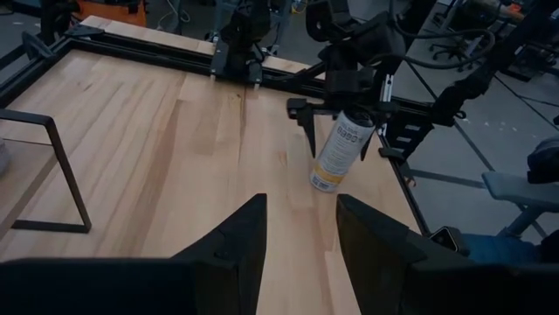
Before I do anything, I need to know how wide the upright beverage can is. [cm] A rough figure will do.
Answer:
Around 6 cm, I'd say.
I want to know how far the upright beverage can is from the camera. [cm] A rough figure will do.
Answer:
Depth: 46 cm.
